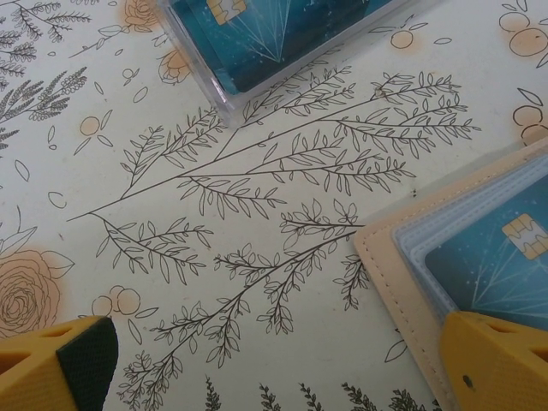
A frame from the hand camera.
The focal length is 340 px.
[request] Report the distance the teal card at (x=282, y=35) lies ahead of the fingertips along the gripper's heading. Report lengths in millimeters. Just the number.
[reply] 63
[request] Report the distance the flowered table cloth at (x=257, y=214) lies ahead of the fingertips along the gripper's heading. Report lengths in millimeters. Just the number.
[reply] 38
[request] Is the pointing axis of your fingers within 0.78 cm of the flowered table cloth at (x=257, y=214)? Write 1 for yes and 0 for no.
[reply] 0
